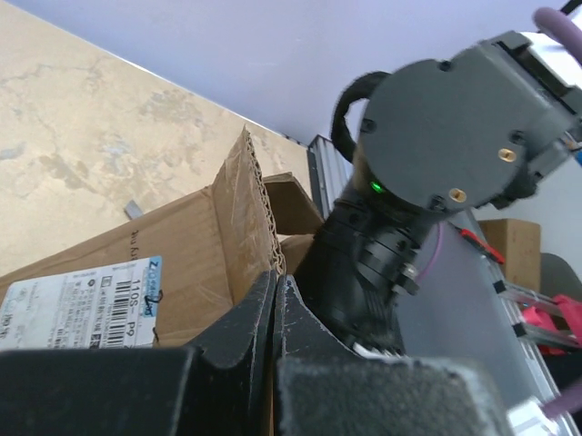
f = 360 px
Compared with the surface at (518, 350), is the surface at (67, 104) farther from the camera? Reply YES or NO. NO
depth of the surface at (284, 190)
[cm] 24.2 cm
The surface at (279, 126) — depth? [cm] 80.2 cm
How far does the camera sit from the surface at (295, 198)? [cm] 24.7 cm
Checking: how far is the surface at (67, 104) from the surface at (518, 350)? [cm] 98.1 cm
